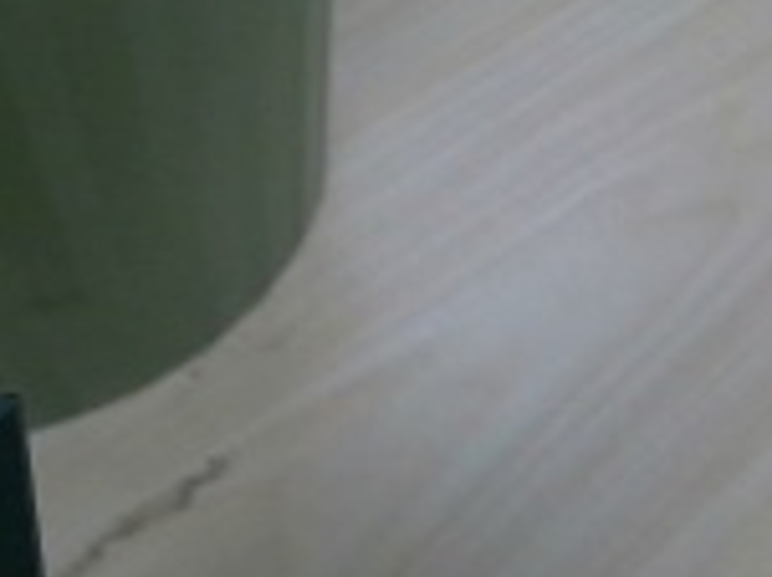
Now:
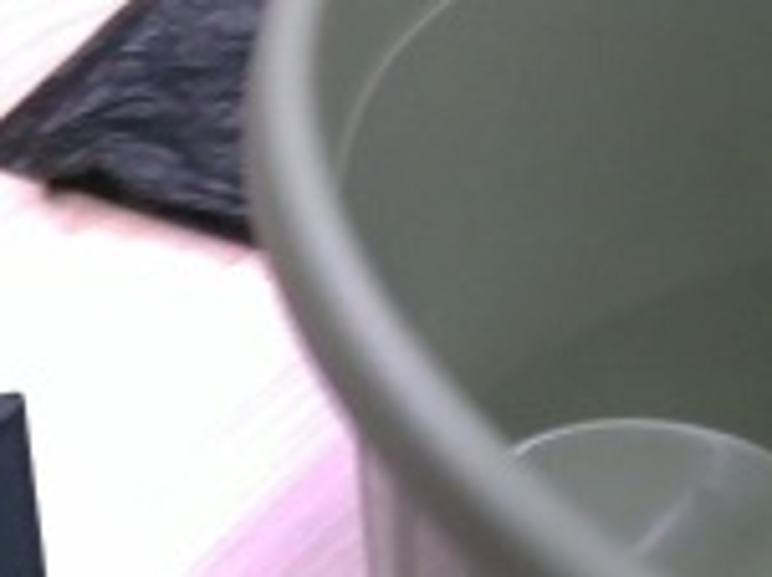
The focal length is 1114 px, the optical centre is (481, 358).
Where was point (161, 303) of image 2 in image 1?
out of view
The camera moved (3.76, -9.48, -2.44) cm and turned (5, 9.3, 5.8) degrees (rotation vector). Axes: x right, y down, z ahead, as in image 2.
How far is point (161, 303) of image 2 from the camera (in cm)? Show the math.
In image 1: out of view, so can't triangulate
Estimated depth ≈ 37.8 cm
